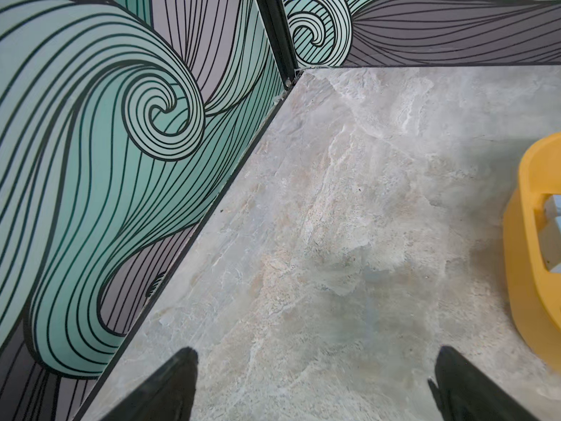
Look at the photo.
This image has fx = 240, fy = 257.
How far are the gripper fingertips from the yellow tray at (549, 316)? 12.4 cm
